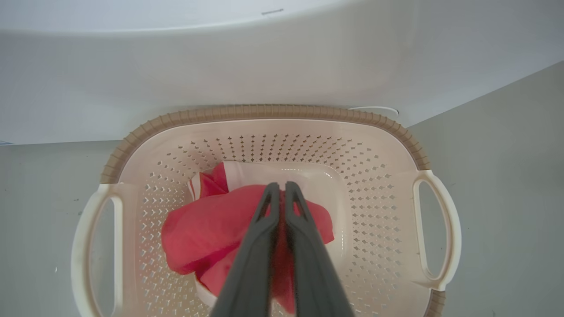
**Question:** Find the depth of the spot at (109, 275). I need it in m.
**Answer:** about 0.229 meters

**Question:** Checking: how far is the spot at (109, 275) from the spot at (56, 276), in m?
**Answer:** about 0.066 meters

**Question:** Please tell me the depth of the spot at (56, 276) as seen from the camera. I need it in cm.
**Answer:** about 16.8 centimeters

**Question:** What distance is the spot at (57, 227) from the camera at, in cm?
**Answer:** about 17.6 centimeters

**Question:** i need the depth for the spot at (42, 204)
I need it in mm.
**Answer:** about 164 millimeters

